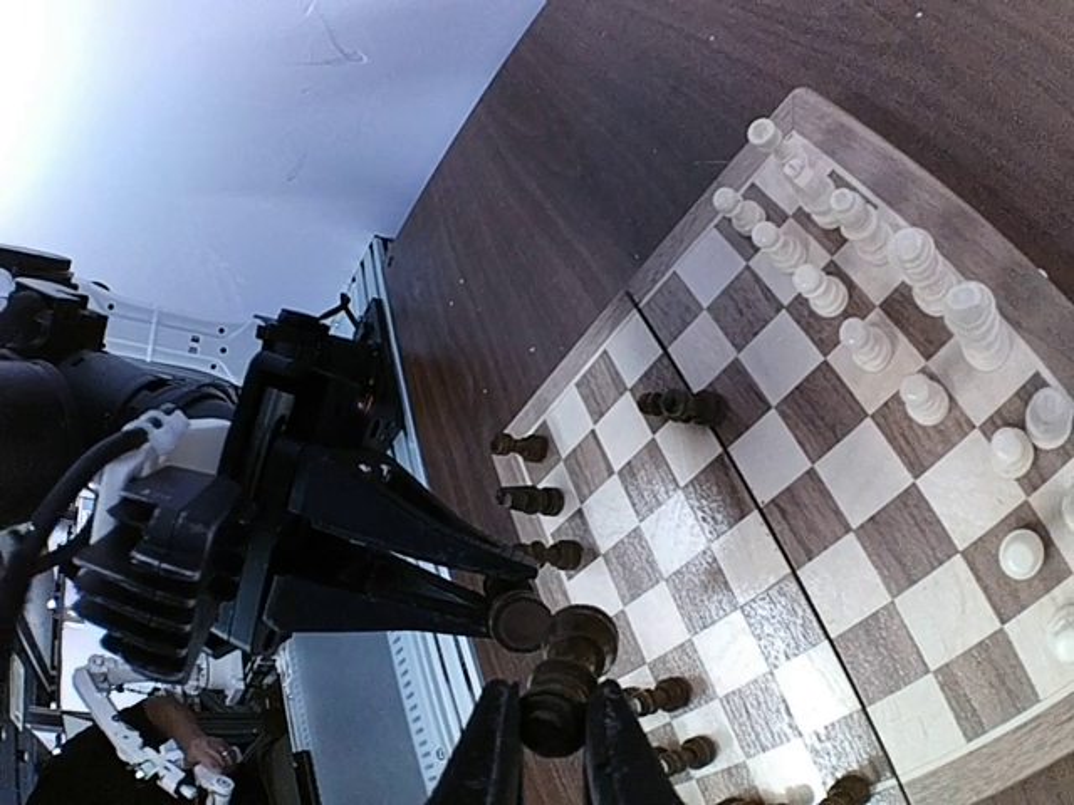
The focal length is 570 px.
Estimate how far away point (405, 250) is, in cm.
63.2
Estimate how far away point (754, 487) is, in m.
0.223
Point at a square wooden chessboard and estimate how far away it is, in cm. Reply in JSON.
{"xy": [792, 557], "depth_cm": 20.3}
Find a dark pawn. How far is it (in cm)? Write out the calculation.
Position in the image: (521, 498)
Endpoints: (495, 497), (564, 503)
Size in the image = √((564 − 495)² + (503 − 497)²) = 69 px
Physical size ≈ 3.9 cm
Distance = focal length × physical size ÷ size in the image = 570 × 3.9 ÷ 69 = 32.2 cm
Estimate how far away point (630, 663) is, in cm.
25.5
